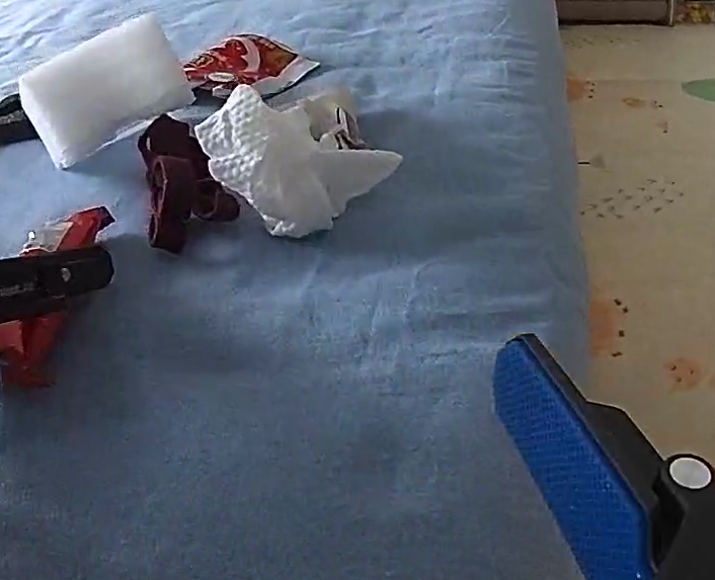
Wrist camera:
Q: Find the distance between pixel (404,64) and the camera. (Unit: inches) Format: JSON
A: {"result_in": 16.2}
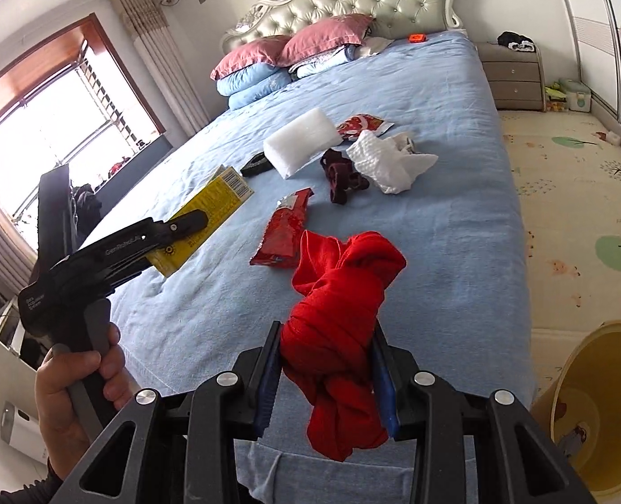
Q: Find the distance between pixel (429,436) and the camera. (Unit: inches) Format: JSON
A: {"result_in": 2.0}
